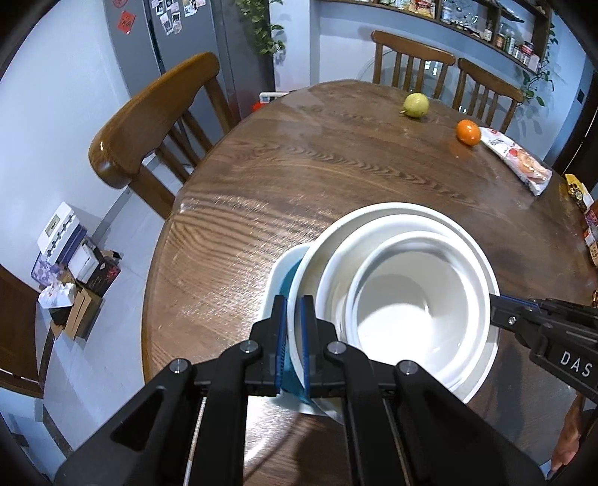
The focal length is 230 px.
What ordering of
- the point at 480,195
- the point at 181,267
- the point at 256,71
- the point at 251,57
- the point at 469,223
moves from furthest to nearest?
the point at 256,71
the point at 251,57
the point at 480,195
the point at 469,223
the point at 181,267

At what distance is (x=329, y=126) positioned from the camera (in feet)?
1.181

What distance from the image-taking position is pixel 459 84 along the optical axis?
28.64 inches

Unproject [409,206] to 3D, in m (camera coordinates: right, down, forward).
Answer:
(0.069, -0.025, 0.133)

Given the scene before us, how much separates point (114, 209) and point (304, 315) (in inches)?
70.25

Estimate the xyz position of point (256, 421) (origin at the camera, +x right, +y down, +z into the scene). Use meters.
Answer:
(-0.037, 0.150, 0.150)

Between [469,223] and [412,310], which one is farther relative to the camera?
[469,223]

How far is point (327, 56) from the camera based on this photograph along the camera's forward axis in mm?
1038

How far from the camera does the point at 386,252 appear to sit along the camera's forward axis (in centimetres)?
11.5

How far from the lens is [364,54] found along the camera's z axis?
95.0 cm

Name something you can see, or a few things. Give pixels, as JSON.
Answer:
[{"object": "blue square plate", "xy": [286, 284]}]

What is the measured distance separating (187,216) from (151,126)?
174 mm

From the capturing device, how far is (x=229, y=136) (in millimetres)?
356

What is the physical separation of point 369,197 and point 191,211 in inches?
8.89

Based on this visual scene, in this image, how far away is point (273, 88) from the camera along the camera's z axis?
125.3 cm

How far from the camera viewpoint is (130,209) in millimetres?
1289

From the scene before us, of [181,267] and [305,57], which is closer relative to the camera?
[181,267]

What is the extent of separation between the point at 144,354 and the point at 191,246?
0.135 metres
